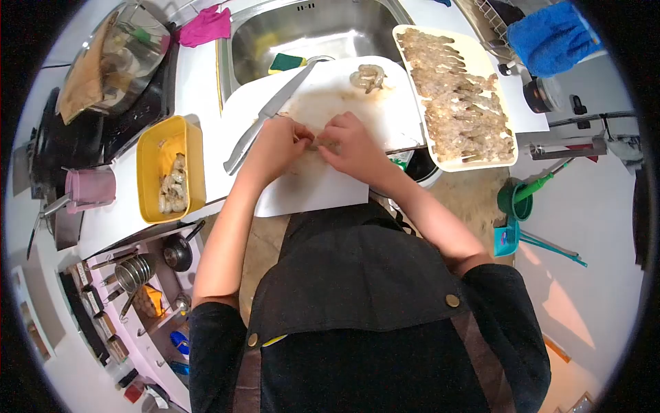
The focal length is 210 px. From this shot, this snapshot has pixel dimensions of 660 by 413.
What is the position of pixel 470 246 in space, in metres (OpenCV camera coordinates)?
(0.226, 0.044, 0.275)

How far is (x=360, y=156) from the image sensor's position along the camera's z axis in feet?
0.95

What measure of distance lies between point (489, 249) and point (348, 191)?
5.180ft

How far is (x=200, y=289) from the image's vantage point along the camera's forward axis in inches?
9.81

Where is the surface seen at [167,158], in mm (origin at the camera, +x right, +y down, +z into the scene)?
(-359, -135, 358)

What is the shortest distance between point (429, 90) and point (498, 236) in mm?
1549

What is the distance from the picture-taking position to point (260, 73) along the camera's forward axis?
1.576ft

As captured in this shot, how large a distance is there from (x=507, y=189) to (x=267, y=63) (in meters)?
1.81

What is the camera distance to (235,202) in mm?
253

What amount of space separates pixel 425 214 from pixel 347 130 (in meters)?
0.17

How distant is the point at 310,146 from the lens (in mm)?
333

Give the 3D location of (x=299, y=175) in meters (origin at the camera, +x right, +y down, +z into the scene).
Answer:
(-0.048, -0.073, 0.348)

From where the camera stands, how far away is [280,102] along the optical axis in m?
0.33

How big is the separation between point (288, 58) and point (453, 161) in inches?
20.45

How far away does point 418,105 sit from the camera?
0.33 meters

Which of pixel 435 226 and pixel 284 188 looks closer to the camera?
pixel 435 226

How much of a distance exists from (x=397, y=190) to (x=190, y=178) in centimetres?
34.7

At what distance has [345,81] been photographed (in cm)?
32.9

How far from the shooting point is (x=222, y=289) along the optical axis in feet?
0.88
